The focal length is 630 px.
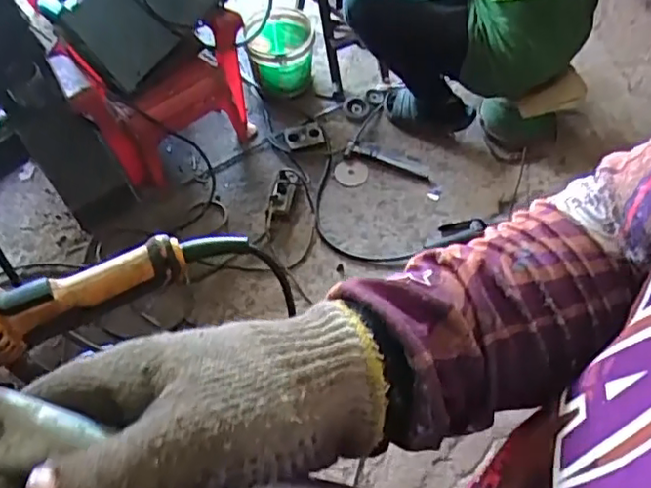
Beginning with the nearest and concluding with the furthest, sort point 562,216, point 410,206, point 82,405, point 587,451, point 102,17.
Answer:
1. point 82,405
2. point 587,451
3. point 562,216
4. point 102,17
5. point 410,206

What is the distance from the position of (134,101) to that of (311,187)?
0.478 metres

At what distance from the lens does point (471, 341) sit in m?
0.273

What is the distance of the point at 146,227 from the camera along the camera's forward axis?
152.1 cm

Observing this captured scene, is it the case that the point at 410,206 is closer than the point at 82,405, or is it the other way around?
the point at 82,405

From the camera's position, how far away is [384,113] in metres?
1.714

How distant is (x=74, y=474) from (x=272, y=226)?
1367 millimetres

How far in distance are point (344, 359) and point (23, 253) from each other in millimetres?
1493

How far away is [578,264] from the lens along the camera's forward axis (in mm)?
305

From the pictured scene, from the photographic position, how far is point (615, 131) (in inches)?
67.43

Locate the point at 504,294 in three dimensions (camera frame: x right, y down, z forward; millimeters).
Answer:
(83, 23, 291)

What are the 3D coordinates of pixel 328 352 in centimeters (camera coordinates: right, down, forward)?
(0.1, 4.3, 24.4)

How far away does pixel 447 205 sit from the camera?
5.216ft

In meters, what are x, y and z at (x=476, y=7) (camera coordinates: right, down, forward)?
(0.303, -0.473, 1.276)

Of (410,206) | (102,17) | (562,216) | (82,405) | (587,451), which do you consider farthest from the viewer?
(410,206)

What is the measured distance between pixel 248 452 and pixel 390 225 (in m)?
1.358

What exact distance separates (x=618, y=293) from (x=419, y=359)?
4.62 inches

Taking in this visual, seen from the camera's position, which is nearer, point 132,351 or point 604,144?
point 132,351

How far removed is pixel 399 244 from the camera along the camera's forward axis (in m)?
1.553

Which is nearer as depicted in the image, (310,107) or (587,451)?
(587,451)

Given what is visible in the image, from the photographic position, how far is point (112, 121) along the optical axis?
1.460 meters

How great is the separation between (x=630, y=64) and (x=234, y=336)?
1.846 meters

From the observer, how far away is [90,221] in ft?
4.940
